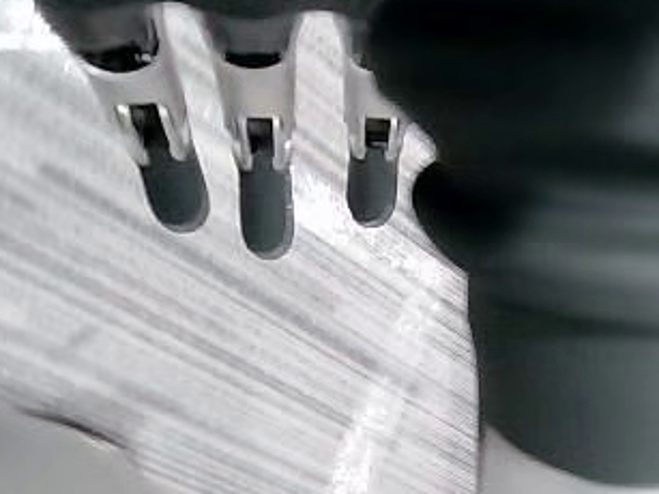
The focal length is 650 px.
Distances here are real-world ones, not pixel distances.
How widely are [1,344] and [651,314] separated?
1.734 feet

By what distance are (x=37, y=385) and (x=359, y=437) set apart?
0.306 metres

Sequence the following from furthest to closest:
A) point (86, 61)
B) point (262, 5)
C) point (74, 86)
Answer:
point (74, 86) > point (86, 61) > point (262, 5)

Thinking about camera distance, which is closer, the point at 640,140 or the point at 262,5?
the point at 640,140

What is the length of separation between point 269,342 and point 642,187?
1.881 feet

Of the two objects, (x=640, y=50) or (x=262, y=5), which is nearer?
(x=640, y=50)

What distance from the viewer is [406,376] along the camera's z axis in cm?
68.9

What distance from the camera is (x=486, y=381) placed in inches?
3.05

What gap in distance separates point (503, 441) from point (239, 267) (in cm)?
54.7

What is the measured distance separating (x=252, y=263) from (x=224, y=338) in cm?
7.6

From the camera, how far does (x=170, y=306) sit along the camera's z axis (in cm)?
57.4

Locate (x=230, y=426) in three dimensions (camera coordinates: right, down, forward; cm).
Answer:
(-9.3, 16.5, 58.5)

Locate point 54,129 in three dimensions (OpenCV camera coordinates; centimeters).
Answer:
(-21.7, -8.8, 55.3)

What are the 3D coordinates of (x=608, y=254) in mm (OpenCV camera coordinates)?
(26, 1, 61)

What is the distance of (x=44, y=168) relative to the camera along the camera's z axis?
1.783ft

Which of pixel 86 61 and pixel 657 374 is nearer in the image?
pixel 657 374

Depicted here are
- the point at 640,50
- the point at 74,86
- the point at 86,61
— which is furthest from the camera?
the point at 74,86

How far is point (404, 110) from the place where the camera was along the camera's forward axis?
0.072 metres

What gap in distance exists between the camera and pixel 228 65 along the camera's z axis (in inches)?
5.08

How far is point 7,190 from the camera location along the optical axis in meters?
0.527

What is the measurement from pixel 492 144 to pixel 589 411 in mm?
32

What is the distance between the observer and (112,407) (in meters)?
0.534

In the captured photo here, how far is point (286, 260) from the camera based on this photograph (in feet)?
2.103
